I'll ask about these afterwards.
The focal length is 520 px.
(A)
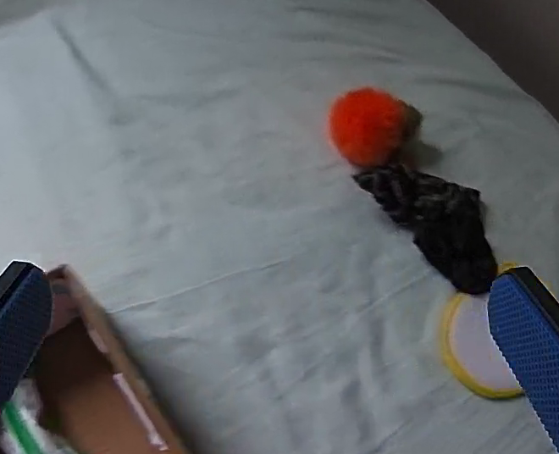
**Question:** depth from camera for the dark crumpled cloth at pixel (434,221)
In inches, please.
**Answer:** 18.6 in.

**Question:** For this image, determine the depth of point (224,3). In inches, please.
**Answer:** 25.2 in or so.

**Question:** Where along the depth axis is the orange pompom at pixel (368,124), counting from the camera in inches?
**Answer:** It's 19.3 in away.

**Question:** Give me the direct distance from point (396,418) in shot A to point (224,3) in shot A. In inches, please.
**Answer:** It comes to 21.2 in.

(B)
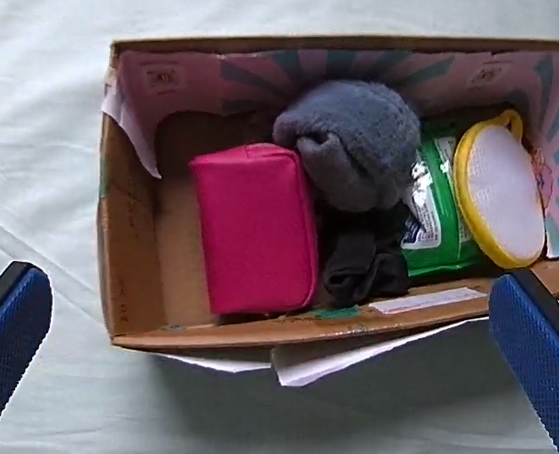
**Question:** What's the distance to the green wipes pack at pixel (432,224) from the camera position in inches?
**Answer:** It's 13.0 in away.

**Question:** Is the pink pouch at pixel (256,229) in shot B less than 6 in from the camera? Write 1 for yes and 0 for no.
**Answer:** 0

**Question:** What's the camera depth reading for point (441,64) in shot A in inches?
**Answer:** 24.4 in or so.

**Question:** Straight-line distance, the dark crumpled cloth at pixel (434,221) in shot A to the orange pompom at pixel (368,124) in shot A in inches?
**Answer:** Close to 4.5 in.

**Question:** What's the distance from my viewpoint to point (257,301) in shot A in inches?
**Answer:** Roughly 18.3 in.

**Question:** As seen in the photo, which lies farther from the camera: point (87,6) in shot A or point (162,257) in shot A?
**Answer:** Point (87,6) in shot A is farther.

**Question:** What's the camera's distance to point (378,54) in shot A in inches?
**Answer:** Maybe 24.4 in.

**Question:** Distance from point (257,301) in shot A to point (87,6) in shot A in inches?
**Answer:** 17.8 in or so.

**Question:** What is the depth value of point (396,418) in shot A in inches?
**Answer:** Close to 16.5 in.

